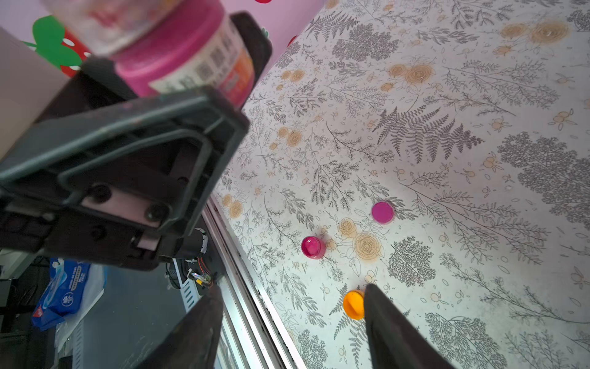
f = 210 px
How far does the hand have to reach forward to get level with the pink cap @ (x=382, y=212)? ~203 mm
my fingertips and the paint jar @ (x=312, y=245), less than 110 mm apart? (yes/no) no
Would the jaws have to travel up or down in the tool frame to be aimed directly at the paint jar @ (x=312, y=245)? down
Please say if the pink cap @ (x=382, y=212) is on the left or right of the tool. right
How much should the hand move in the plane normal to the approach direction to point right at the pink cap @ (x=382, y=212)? 137 mm right and 93 mm down
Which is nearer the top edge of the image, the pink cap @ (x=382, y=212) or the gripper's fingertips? the pink cap @ (x=382, y=212)
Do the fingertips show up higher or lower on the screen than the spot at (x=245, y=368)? higher
